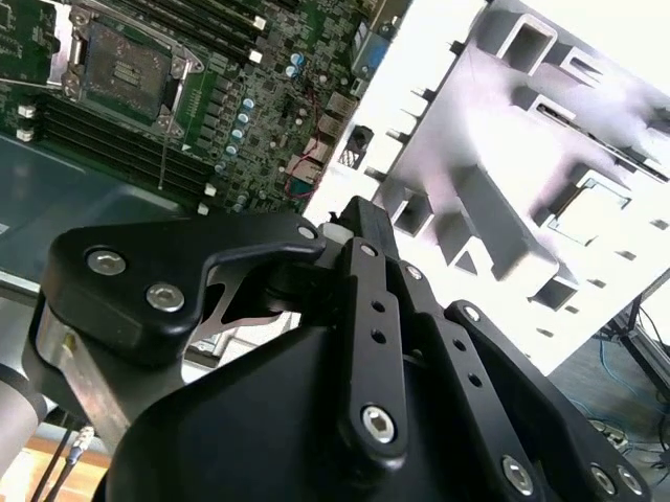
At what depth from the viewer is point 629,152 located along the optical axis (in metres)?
0.346

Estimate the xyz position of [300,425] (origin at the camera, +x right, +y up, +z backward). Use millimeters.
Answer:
(-5, -28, -65)

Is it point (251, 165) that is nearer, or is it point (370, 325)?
point (370, 325)

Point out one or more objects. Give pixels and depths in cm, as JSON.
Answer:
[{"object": "socket", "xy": [120, 68], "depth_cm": 30.8}]

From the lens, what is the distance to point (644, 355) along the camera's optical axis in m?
1.057

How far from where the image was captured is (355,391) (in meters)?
0.067

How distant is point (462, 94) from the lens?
12.96 inches

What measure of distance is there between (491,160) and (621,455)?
0.306 metres

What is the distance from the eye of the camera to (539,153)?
0.352 meters

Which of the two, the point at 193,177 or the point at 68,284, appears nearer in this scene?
the point at 68,284

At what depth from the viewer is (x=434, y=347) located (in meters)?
0.092

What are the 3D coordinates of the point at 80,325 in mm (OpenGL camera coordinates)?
(-43, -13, -71)

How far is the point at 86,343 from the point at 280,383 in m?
0.034

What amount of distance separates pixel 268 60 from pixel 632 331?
1.216 meters

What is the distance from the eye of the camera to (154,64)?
30.6 centimetres

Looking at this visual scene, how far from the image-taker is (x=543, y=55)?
27.9 cm
